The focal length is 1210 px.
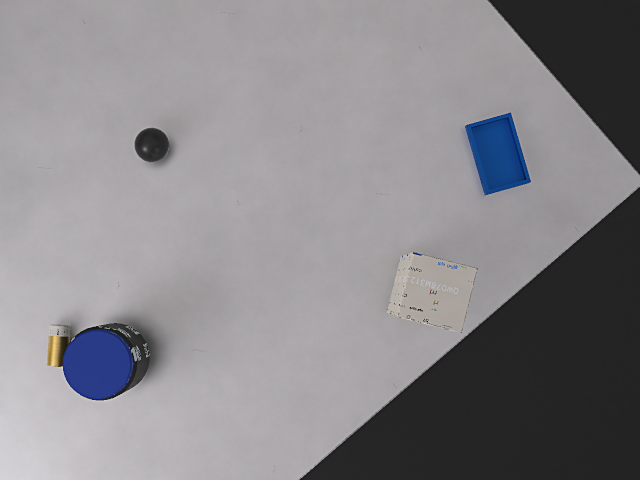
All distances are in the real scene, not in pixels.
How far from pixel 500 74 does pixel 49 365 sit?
2.186ft

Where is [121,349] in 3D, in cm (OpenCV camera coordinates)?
(-22.6, 12.5, 137.9)

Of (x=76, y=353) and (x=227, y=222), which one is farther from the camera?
(x=227, y=222)

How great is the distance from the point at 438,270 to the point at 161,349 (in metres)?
0.395

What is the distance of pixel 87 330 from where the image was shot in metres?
1.397

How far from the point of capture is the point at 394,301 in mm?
1421

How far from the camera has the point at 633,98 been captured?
2.287 m

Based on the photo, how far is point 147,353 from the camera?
1.487m

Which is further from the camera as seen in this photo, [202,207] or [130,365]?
[202,207]

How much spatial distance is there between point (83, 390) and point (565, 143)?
66.2 cm

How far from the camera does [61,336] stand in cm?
148.5

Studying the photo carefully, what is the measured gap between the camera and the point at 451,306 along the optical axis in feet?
4.295

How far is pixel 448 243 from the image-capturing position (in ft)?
4.974

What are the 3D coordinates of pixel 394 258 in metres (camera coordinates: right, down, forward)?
(0.093, 0.023, 1.515)

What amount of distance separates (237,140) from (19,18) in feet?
1.032

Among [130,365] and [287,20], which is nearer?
[130,365]

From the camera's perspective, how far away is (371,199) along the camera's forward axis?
1.518m
